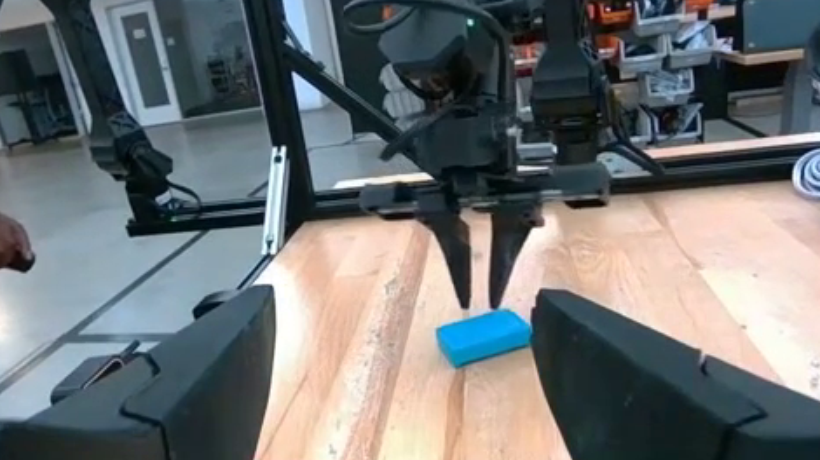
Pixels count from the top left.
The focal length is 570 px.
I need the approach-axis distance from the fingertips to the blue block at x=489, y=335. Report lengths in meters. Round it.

I'd say 0.26 meters.

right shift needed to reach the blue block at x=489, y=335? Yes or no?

Yes

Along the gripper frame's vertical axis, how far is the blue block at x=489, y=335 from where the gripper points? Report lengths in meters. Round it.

It's 0.17 meters down in the gripper's frame.

